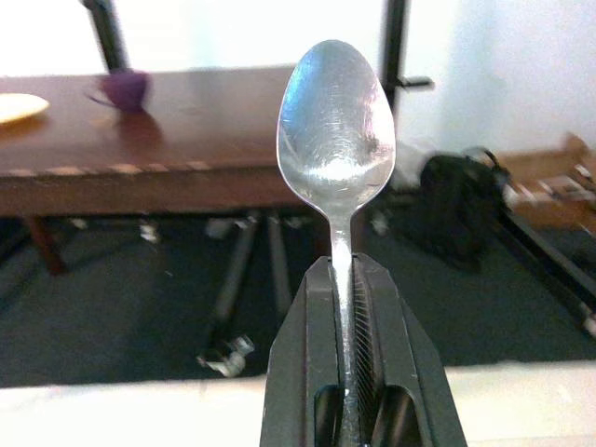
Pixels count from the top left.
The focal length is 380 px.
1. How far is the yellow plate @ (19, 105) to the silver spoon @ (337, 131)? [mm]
827 mm.
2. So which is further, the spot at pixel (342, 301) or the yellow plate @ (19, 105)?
The yellow plate @ (19, 105).
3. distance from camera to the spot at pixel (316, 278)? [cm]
9.3 cm.
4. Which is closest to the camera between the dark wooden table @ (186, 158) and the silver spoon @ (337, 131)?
The silver spoon.
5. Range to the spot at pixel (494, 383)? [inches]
34.9 in.
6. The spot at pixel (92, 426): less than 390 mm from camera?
No.
